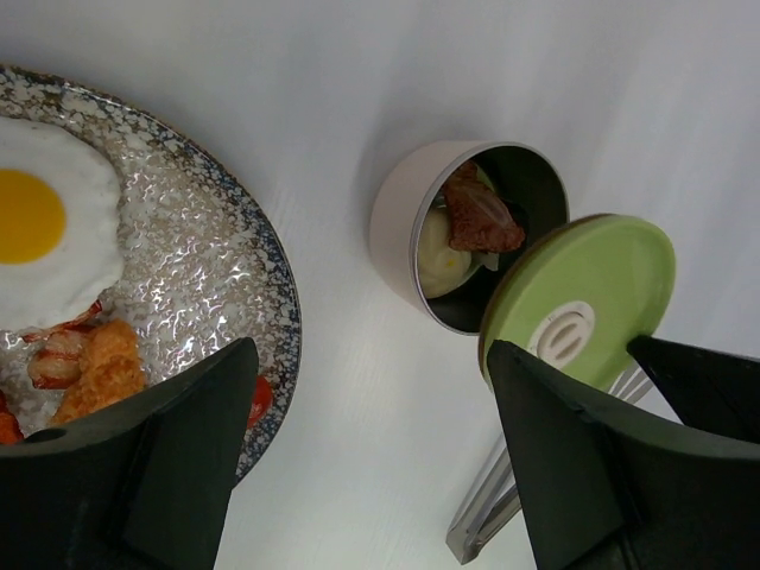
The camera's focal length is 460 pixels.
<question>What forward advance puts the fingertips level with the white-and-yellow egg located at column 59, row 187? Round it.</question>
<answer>8cm</answer>
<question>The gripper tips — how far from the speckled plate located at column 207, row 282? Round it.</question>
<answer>14cm</answer>
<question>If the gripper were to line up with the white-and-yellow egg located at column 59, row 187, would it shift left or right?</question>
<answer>Left</answer>
